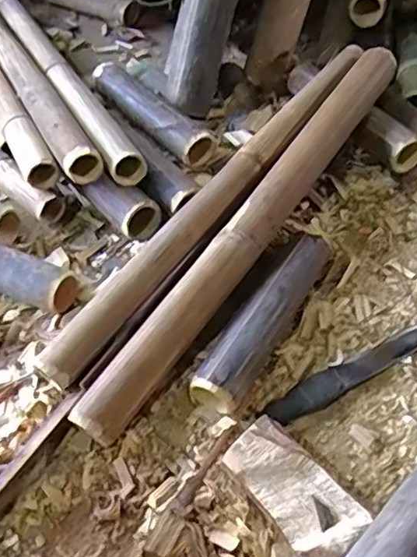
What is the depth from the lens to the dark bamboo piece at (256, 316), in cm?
68.1
